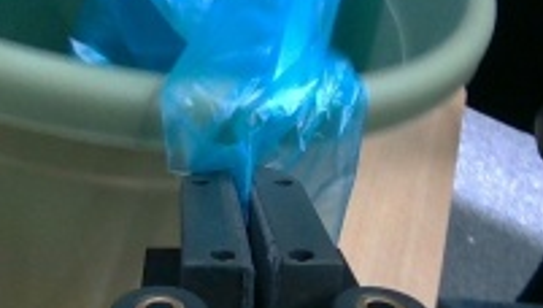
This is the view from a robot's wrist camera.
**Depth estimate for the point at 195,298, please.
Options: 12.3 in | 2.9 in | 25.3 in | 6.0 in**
2.9 in

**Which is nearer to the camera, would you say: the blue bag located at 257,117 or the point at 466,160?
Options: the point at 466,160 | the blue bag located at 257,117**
the blue bag located at 257,117

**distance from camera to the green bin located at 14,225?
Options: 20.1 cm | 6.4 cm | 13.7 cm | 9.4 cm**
13.7 cm

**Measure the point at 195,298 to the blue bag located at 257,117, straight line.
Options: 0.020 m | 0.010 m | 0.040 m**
0.040 m

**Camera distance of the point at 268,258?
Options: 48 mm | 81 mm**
81 mm

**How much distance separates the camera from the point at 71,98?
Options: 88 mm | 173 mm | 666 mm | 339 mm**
88 mm

